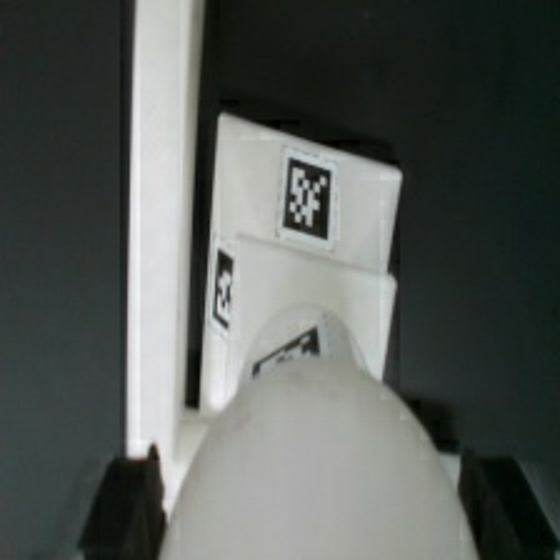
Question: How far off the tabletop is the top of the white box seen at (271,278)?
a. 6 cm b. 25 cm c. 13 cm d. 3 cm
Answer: a

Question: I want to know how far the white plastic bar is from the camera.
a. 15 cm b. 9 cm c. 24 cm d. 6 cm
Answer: a

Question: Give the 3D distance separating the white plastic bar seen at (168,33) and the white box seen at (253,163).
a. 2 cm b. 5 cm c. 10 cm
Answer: b

